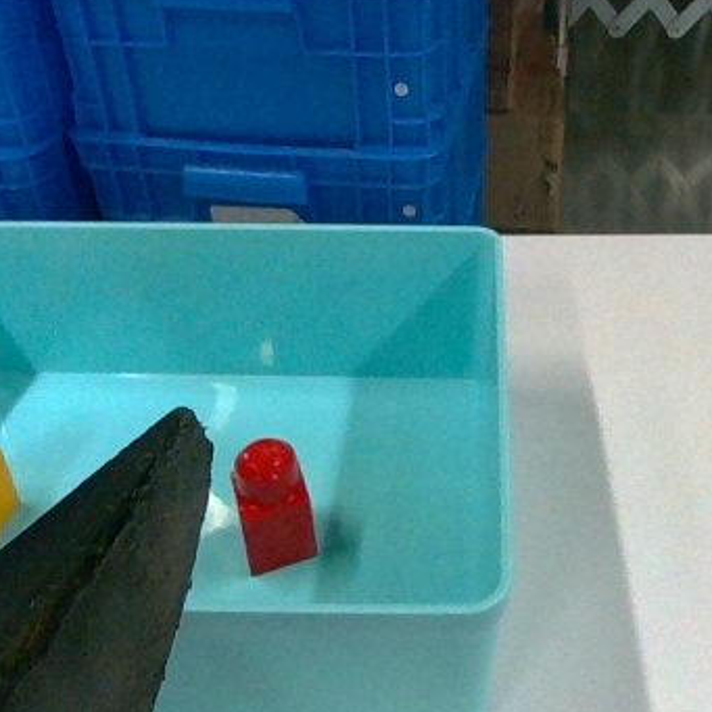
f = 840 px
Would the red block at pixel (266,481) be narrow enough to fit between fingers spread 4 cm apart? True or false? True.
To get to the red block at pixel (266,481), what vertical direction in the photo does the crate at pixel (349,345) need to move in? down
